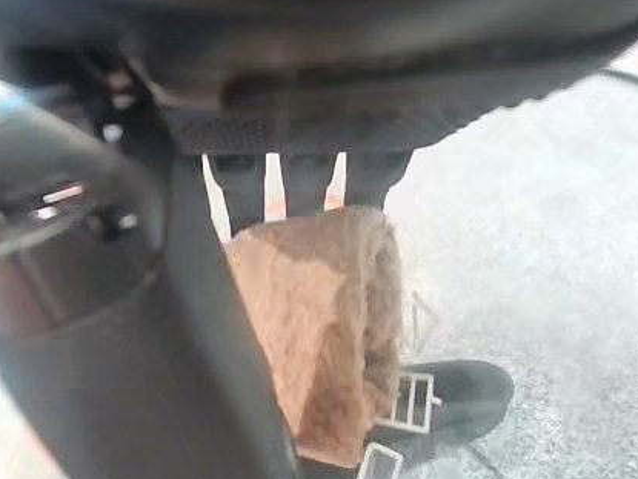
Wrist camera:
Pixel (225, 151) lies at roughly 6.6 cm from the camera.
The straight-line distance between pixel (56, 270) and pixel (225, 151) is 3.1 cm.
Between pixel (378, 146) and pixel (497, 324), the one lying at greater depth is pixel (497, 324).
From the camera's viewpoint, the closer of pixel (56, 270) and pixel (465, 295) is pixel (56, 270).
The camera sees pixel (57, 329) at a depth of 4.4 cm.
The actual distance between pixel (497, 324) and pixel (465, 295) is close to 4.6 cm.
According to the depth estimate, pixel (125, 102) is 5.1 cm from the camera.
